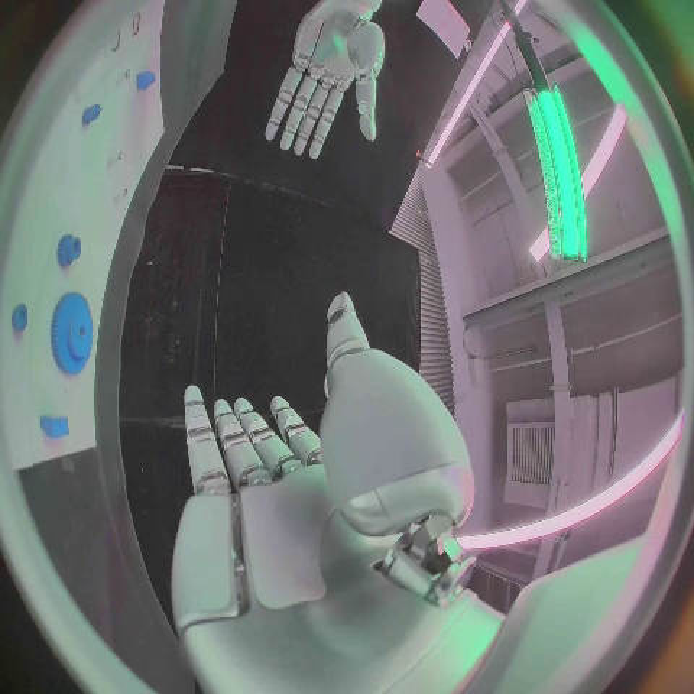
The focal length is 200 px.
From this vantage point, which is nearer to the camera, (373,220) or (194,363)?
(194,363)

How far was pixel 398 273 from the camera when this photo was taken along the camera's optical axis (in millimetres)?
1125

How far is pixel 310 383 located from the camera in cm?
81.6

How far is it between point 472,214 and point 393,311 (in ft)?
6.31

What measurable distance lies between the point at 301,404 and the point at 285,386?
90 millimetres

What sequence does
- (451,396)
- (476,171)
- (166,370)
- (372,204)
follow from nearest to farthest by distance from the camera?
1. (166,370)
2. (372,204)
3. (451,396)
4. (476,171)

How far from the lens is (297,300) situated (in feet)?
2.64

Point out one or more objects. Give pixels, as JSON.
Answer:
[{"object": "board", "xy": [123, 161]}, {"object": "gear", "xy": [70, 331]}]

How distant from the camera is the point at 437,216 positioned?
1.61 metres

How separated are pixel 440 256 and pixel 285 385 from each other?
155.3 cm

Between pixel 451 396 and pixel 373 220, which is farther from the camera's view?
pixel 451 396

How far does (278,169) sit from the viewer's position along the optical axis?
2.353 feet

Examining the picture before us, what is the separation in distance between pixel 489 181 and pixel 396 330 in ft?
7.48

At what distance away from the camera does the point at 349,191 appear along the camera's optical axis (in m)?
0.89

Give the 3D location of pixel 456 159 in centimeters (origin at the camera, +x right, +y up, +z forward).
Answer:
(158.7, 206.2, 194.4)

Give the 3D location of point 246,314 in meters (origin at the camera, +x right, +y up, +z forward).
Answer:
(-0.370, 0.099, 0.706)

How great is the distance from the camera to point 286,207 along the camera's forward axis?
0.80 meters

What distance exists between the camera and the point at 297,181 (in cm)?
77.9
